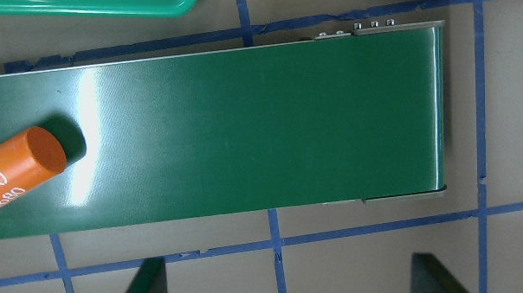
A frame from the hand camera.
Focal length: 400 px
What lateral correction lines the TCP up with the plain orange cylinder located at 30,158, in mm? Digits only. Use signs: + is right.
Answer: -199
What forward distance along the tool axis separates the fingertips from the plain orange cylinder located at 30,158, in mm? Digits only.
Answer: 174
